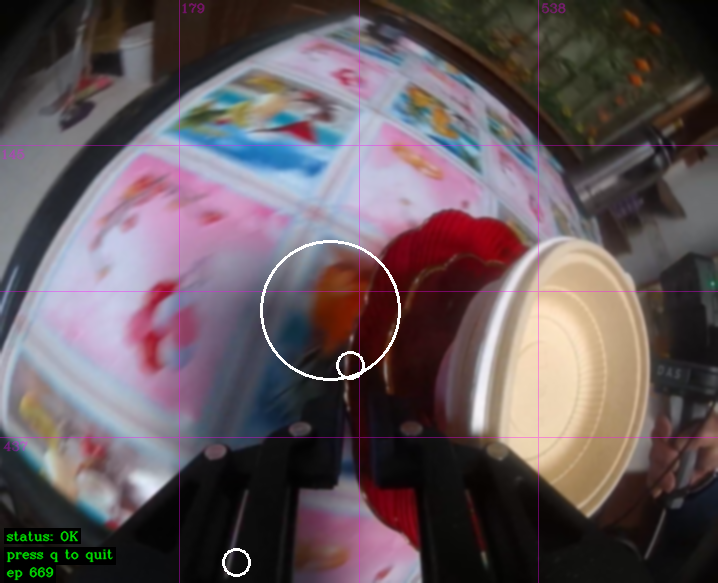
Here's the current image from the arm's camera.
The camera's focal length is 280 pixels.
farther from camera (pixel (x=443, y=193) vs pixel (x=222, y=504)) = pixel (x=443, y=193)
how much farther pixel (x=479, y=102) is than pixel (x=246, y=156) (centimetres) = 22.0
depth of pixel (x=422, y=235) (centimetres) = 12.7
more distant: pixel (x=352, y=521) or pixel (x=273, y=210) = pixel (x=273, y=210)
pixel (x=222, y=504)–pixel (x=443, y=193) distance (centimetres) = 25.7
